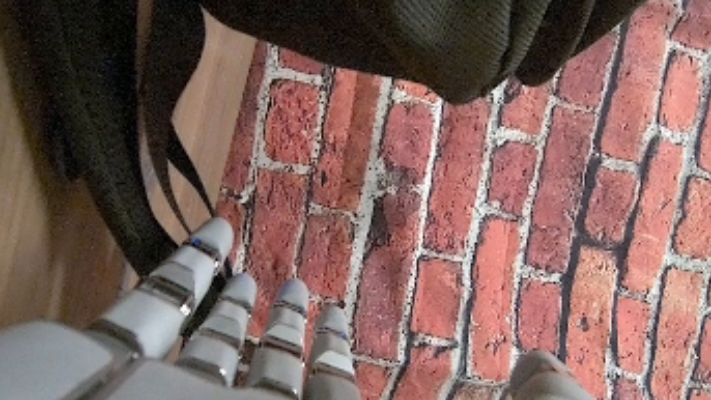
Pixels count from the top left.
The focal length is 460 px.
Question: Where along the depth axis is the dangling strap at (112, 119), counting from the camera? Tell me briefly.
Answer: Roughly 6.3 inches.

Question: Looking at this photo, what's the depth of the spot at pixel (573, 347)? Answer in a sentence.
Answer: It's about 22.6 inches away.

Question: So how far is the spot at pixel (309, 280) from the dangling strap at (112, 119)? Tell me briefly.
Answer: Around 15.0 inches, point to point.

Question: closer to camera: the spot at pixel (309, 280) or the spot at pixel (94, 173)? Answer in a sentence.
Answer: The spot at pixel (94, 173) is closer to the camera.

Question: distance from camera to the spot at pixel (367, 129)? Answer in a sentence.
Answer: It's 21.6 inches away.

